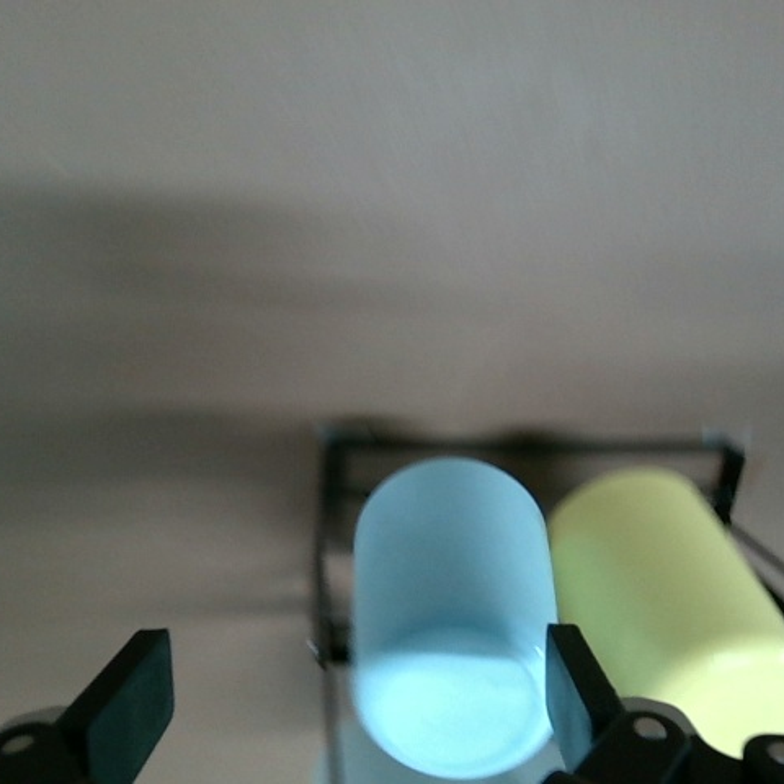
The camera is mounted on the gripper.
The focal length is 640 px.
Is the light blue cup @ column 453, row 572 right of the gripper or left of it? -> Right.
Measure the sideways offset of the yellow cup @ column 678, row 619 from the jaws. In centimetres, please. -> Around 9.1 centimetres to the right.
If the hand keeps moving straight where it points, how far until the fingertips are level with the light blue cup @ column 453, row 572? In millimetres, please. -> Approximately 18 millimetres.
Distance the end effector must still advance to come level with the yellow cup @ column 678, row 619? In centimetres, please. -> The yellow cup @ column 678, row 619 is 2.0 centimetres ahead.
